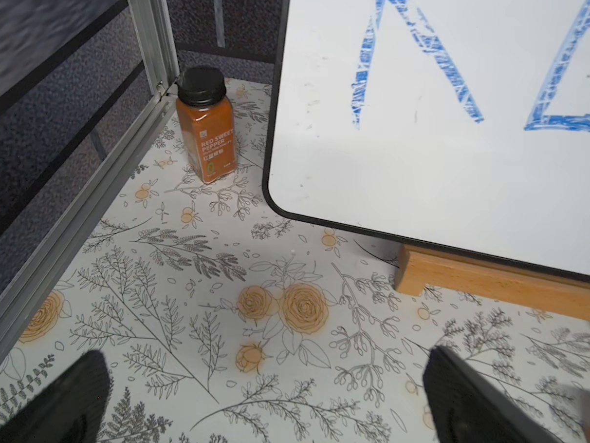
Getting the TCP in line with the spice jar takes 2.0in left and 0.3in up.
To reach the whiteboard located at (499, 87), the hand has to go right.
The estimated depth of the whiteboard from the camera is 8.0in.
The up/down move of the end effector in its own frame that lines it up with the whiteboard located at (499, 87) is 1.6in up.
